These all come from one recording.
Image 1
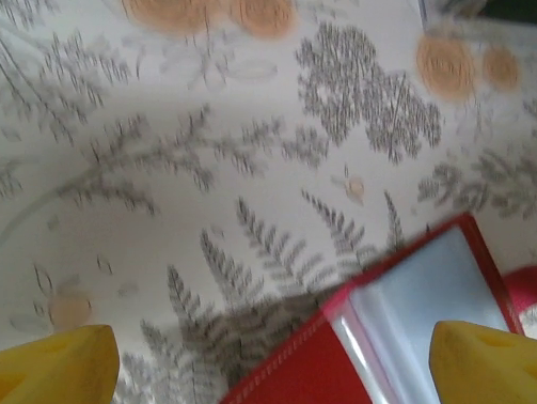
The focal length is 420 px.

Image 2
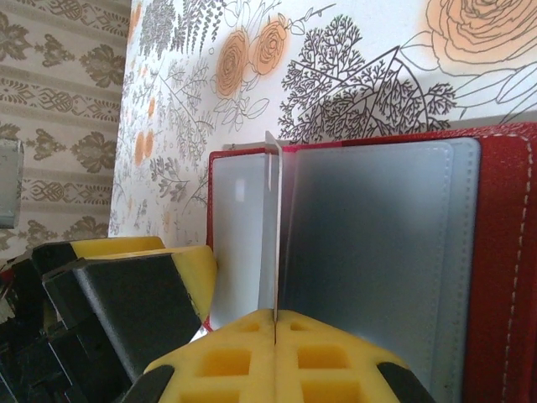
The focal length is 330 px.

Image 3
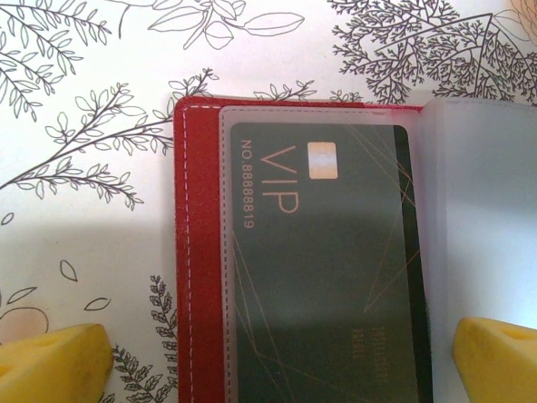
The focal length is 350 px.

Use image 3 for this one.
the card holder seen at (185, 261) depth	9.5 cm
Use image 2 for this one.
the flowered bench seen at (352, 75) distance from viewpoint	11.8 cm
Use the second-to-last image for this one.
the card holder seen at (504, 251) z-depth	7.1 cm
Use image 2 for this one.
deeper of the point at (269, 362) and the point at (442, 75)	the point at (442, 75)
